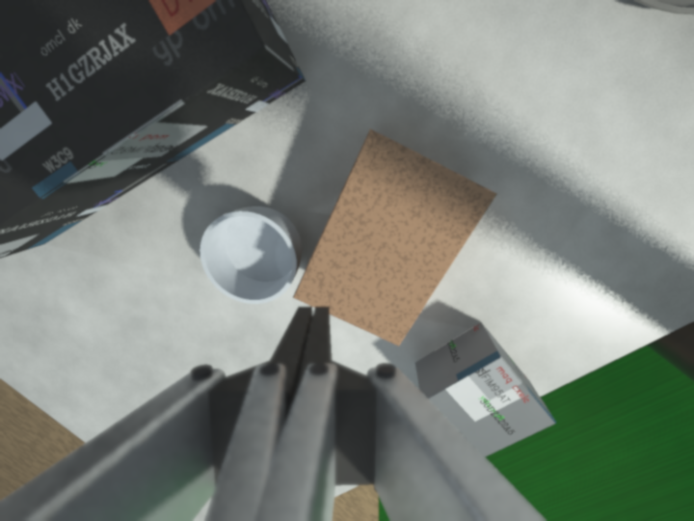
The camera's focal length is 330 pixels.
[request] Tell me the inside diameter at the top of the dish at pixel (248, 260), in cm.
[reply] 5.6cm
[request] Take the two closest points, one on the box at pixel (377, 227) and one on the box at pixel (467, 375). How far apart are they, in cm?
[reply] 4.4cm
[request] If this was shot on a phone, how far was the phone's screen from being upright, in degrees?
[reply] 69°
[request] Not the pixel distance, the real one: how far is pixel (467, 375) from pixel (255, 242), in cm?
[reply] 16.4cm
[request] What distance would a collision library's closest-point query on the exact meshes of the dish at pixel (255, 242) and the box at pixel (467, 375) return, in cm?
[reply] 11.4cm
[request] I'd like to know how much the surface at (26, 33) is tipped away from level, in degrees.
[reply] 0°
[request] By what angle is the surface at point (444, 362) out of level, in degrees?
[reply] 90°
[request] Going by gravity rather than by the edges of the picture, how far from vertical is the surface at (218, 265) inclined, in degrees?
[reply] 3°
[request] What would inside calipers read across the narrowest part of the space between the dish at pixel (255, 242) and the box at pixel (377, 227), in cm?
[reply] 0.4cm
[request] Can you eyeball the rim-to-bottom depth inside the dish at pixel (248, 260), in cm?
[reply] 2.5cm
